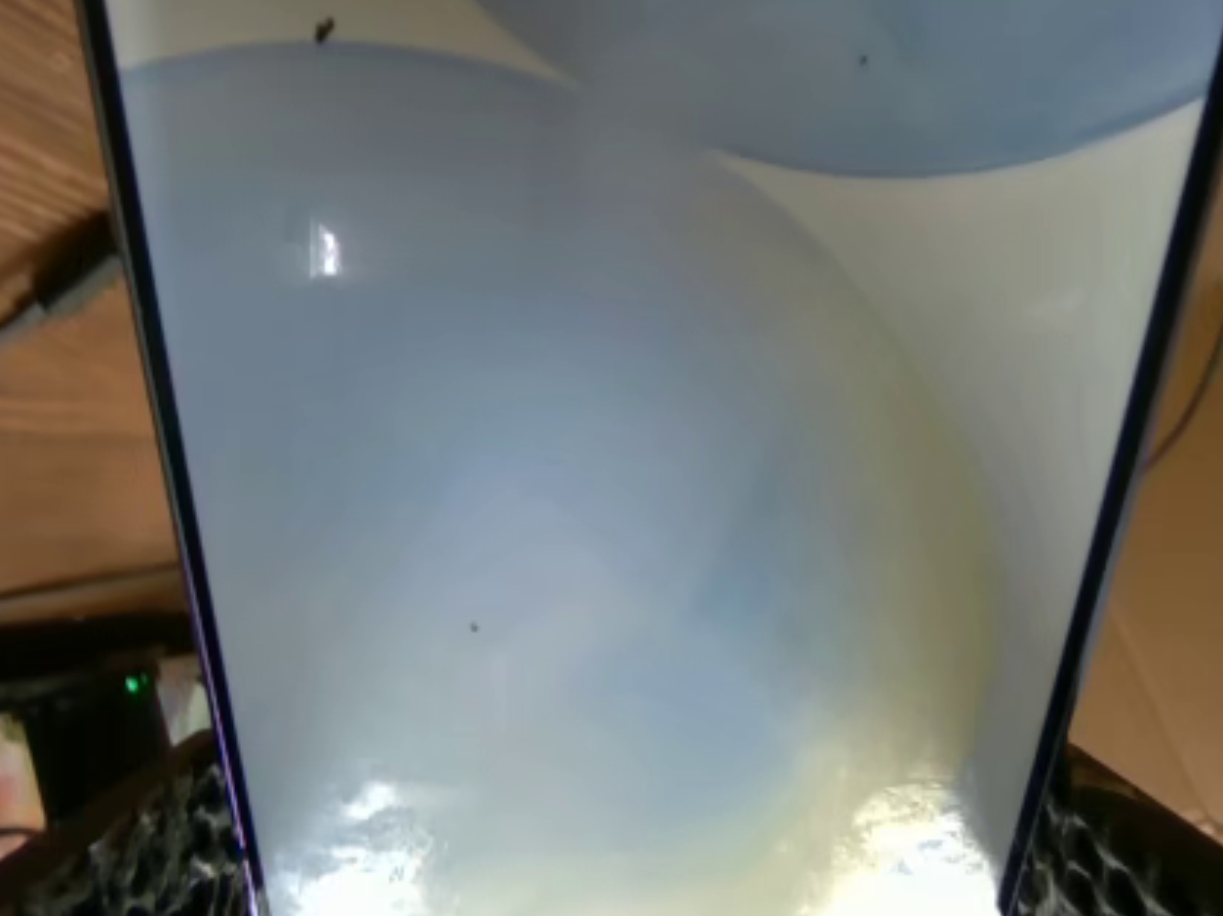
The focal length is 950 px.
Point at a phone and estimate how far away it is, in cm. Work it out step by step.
Position in the image: (662, 220)
Opposite edges: (162, 441), (1142, 441)
Apparent span = 1142 − 162 = 980 px
True span ≈ 7.5 cm
Depth = focal length × true span ÷ apparent span = 950 × 7.5 ÷ 980 = 7.3 cm
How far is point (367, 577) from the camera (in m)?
0.077
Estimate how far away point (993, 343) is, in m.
0.070
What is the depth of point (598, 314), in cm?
7.0
